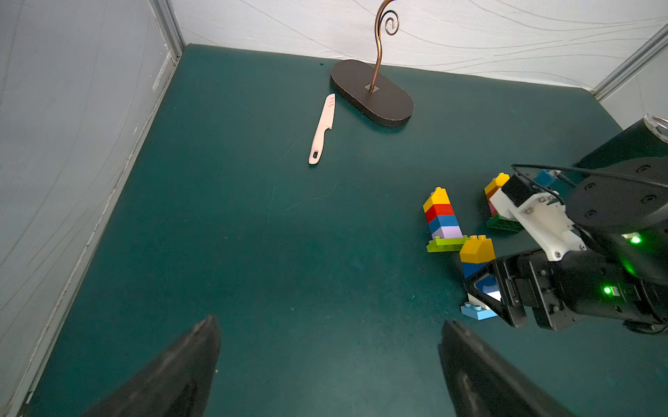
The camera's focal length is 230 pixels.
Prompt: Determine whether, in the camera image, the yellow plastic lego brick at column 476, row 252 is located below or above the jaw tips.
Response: Above

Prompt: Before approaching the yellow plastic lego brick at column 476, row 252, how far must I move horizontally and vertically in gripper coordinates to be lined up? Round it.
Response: Right 20 cm, down 11 cm

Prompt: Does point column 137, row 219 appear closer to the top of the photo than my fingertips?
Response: Yes

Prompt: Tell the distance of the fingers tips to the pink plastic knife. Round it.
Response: About 44 cm

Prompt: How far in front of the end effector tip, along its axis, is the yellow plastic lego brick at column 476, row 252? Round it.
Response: About 19 cm

